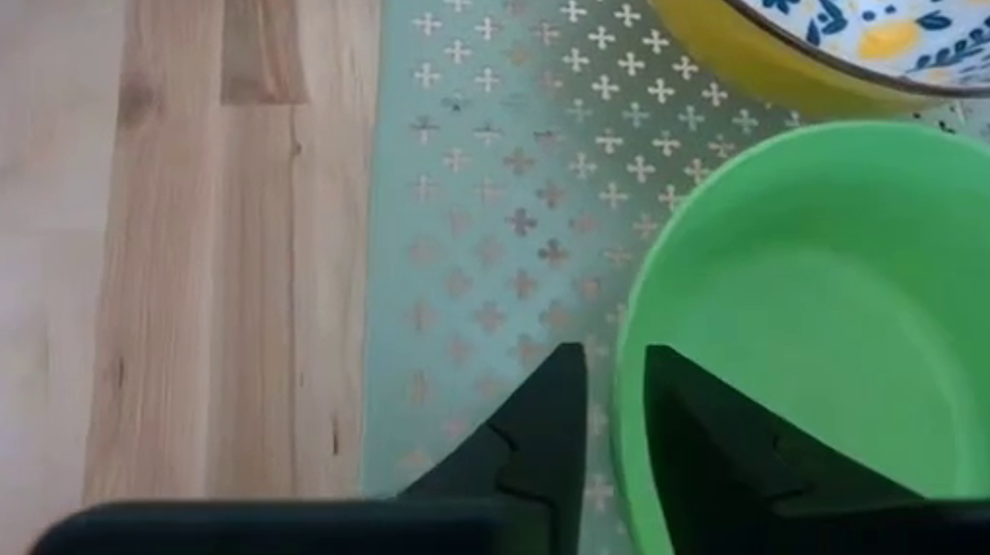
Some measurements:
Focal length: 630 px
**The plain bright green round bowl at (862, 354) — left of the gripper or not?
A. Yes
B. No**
B. No

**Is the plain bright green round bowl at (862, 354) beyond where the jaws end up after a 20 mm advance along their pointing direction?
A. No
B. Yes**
B. Yes

